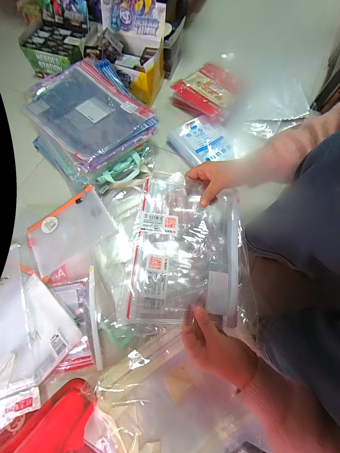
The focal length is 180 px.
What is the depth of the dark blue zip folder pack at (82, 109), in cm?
57.3
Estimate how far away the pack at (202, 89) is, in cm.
72.2
